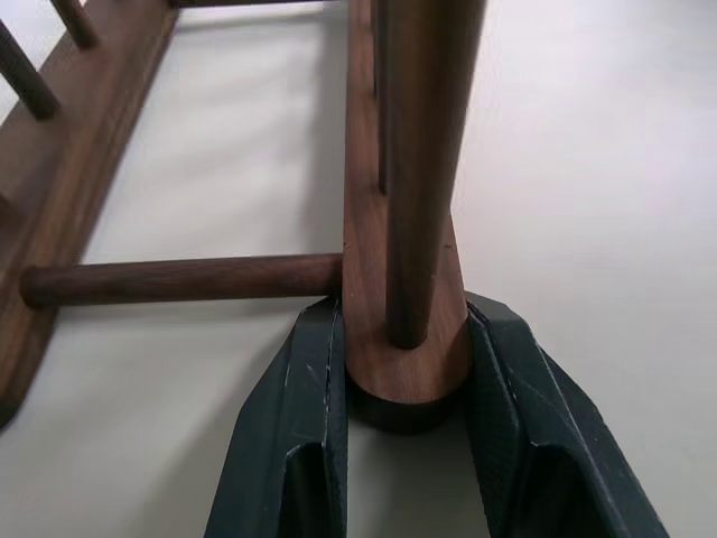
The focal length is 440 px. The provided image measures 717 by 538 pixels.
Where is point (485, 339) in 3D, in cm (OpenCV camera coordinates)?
(2.2, 1.2, 7.5)

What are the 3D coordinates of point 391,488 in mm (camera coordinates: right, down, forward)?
(6, 41, 83)

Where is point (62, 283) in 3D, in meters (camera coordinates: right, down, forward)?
(-0.067, 0.003, 0.098)

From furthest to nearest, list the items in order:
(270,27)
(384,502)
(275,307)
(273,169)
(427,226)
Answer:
(270,27) > (273,169) > (275,307) > (384,502) > (427,226)

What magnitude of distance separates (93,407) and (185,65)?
136 millimetres

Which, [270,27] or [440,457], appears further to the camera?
[270,27]

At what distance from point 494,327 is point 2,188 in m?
0.126

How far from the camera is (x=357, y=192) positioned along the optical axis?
0.105m

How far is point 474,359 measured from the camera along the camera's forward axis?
0.079 m

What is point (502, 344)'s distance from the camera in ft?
0.238

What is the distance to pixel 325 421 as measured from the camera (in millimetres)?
62

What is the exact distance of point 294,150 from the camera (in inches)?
5.52

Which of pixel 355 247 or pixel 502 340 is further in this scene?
pixel 355 247

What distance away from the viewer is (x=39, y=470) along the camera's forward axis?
3.45 inches

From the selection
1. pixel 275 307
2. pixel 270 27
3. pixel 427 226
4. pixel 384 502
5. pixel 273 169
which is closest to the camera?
pixel 427 226

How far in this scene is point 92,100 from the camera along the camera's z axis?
0.137 m

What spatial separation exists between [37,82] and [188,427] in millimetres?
109

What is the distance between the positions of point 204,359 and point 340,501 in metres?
0.048

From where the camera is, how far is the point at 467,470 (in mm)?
84

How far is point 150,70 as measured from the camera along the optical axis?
166 millimetres

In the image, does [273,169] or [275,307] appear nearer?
[275,307]
